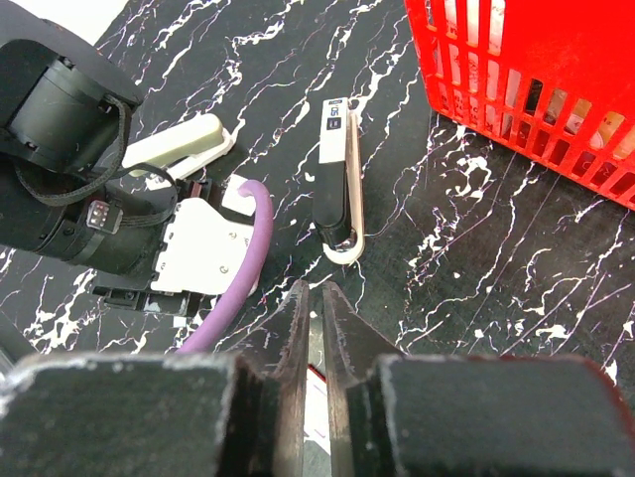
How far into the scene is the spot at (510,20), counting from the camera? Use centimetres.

20.8 cm

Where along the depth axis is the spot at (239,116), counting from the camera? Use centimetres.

42.8 cm

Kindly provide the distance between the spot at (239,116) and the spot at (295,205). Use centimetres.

13.1 cm

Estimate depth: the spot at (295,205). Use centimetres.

37.8 cm

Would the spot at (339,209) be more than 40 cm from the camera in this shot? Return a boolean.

false

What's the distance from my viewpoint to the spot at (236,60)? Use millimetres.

454 mm

